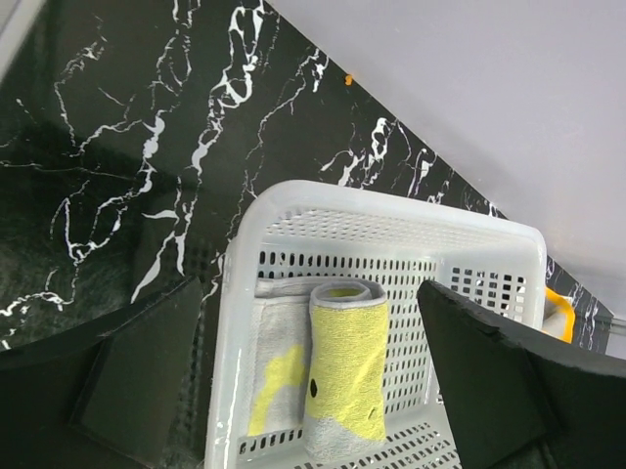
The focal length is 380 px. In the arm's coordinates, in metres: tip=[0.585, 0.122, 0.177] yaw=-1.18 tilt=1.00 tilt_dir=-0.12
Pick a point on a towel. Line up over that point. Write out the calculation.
Towel: pixel (344, 410)
Spot straight below the gripper: (246, 272)
Error right in the picture ≈ 0.108 m
Error up in the picture ≈ -0.121 m
Picture right, in the arm's axes = (cos(yaw), sin(yaw)) = (cos(-1.18), sin(-1.18)) = (0.381, -0.925)
Picture up, in the arm's axes = (-sin(yaw), cos(yaw)) = (0.925, 0.381)
Move = error right × picture right + error up × picture up = 0.108 × (0.381, -0.925) + (-0.121) × (0.925, 0.381) = (-0.071, -0.146) m
New position = tip + move = (0.585, 0.122) + (-0.071, -0.146) = (0.514, -0.024) m
Distance to move = √((-0.071)² + (-0.146)²) = 0.162 m
Lined up before moving (within 0.02 m)? 0.162 ≥ 0.02, so no
